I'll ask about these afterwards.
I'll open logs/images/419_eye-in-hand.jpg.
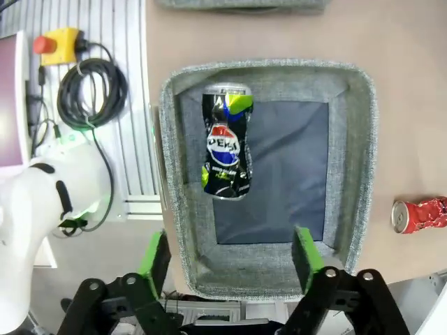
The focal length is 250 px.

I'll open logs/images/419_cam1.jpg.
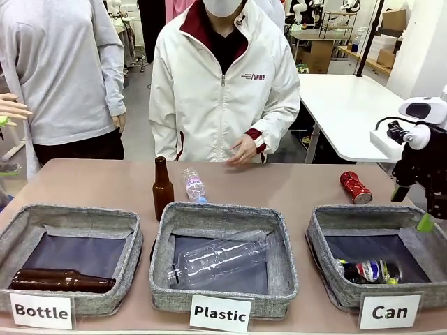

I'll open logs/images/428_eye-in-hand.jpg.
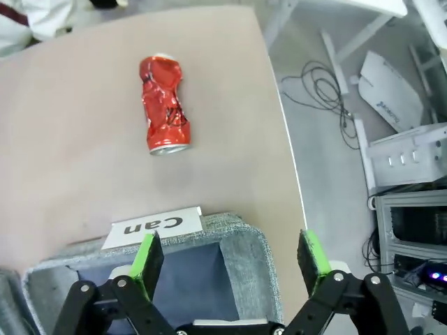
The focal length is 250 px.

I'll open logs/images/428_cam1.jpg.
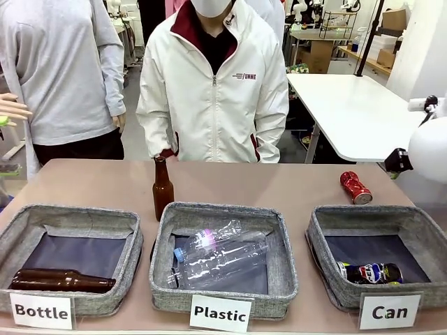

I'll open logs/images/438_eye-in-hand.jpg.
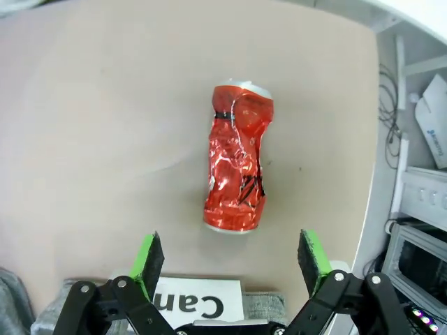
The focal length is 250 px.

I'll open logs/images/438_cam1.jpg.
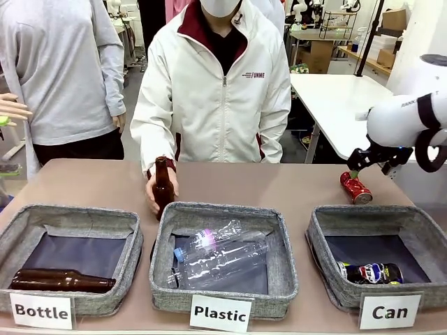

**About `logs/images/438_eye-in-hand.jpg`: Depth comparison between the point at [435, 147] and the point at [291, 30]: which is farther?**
point at [435, 147]

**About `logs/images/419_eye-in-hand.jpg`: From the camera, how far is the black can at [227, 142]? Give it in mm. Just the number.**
270

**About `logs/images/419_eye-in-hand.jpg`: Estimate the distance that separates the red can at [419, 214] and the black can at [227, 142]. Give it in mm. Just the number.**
304

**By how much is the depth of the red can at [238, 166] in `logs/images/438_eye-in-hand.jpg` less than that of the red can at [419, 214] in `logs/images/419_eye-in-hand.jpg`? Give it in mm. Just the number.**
92

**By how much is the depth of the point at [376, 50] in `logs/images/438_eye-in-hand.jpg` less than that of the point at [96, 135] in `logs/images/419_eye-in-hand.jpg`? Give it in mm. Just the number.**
224

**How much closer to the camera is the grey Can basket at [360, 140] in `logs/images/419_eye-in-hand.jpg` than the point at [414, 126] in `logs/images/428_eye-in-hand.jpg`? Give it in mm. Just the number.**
1130

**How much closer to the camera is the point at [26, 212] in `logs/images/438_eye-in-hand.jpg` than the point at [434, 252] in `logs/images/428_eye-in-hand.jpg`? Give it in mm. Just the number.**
574

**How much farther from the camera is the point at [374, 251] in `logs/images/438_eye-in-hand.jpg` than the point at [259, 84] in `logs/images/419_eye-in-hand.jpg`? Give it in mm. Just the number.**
926

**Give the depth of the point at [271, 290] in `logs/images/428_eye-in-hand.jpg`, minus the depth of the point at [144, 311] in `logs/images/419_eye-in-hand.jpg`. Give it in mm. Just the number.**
169

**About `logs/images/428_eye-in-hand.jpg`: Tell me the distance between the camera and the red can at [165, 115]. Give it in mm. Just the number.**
283

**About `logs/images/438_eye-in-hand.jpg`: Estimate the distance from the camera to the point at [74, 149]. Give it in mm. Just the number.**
234

